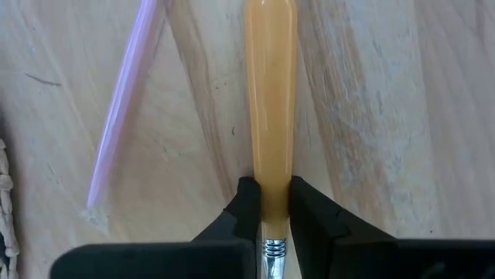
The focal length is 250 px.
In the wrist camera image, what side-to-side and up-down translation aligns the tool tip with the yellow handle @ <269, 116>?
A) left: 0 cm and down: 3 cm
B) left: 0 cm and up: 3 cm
B
